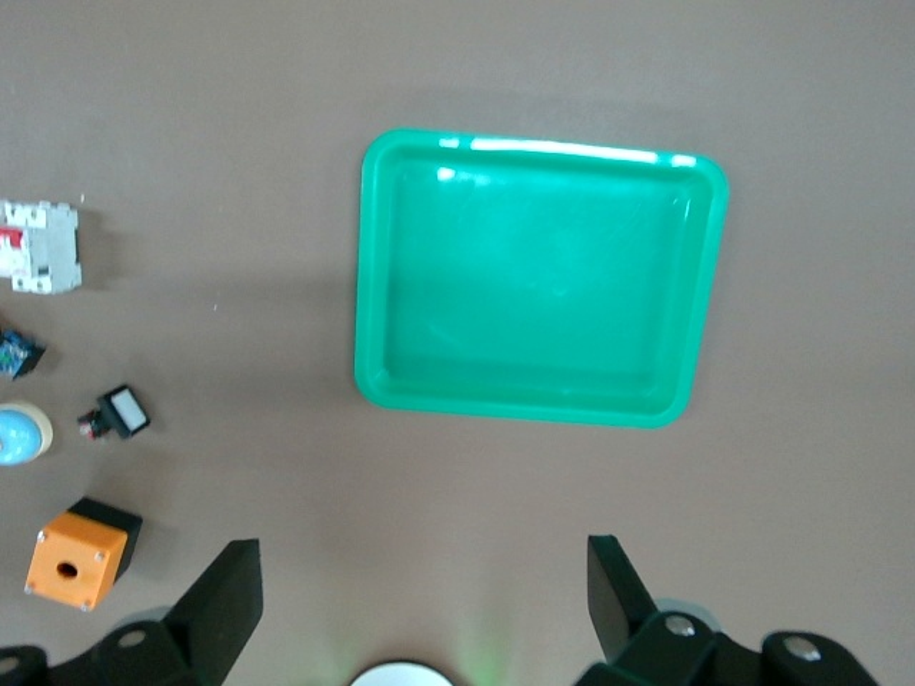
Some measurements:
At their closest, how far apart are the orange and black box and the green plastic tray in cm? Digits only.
30

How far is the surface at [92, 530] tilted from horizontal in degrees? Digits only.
82

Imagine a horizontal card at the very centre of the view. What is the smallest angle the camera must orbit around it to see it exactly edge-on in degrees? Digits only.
75

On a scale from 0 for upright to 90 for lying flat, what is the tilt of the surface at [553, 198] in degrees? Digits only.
90

